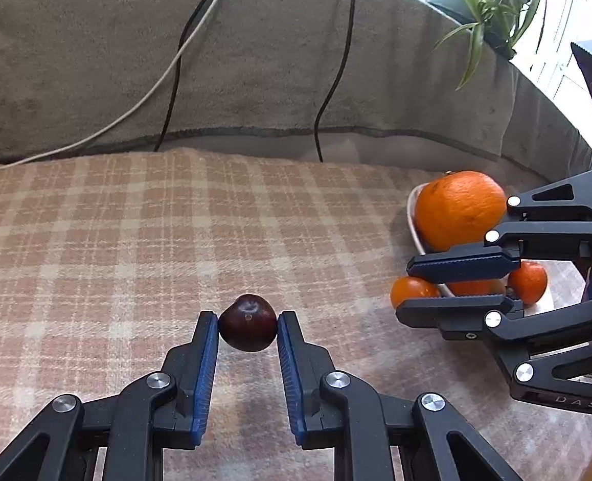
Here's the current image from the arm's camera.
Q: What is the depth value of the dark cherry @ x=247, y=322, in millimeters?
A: It's 115 mm away.
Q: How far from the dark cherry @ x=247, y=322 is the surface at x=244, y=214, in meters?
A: Best guess: 0.121 m.
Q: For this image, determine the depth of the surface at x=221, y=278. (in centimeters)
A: Estimated at 18.0 cm.
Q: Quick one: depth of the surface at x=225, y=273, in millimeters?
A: Around 183 mm.
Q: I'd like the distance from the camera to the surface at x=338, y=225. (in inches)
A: The surface at x=338, y=225 sits about 9.7 in away.
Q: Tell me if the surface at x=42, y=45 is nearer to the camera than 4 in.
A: no
